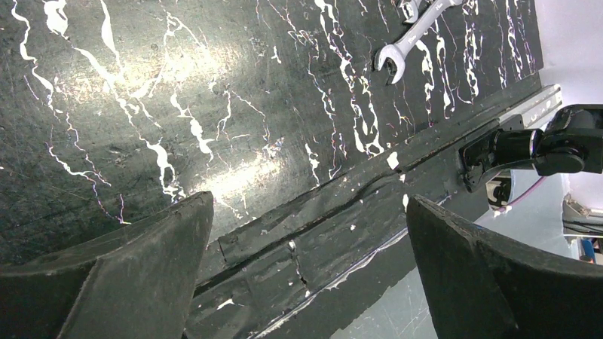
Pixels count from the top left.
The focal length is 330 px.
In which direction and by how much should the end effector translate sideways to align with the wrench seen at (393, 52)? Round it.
Right 10cm
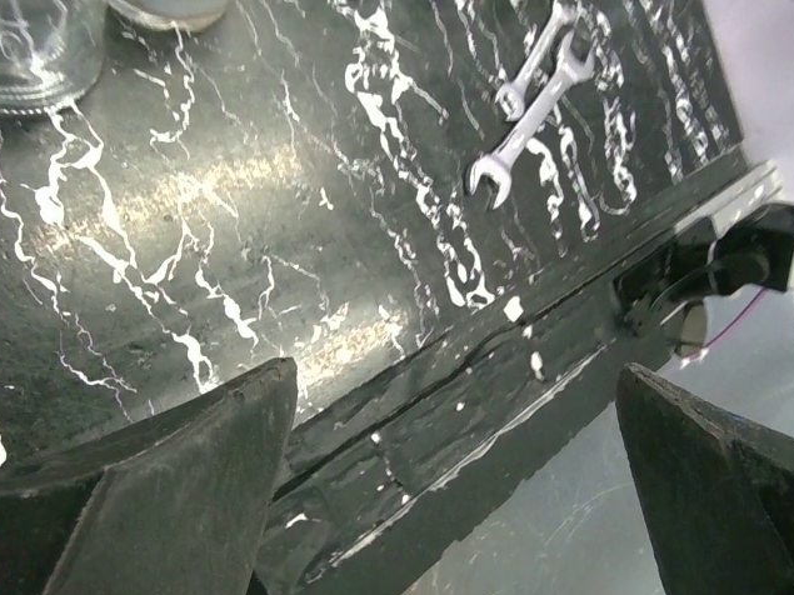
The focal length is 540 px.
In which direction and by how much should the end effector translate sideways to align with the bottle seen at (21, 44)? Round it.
Left 21cm
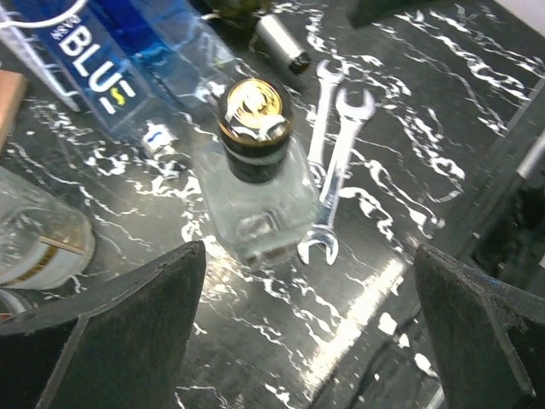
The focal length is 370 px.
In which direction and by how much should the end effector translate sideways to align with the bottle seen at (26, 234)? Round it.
Left 21cm
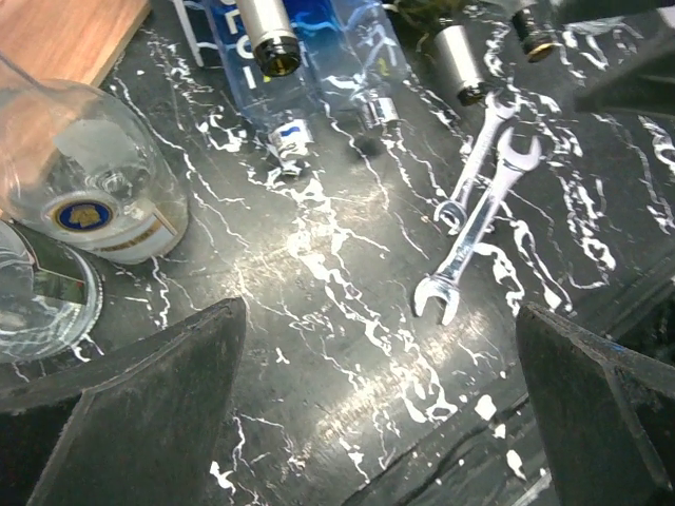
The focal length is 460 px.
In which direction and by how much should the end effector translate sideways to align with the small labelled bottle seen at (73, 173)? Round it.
Left 16cm
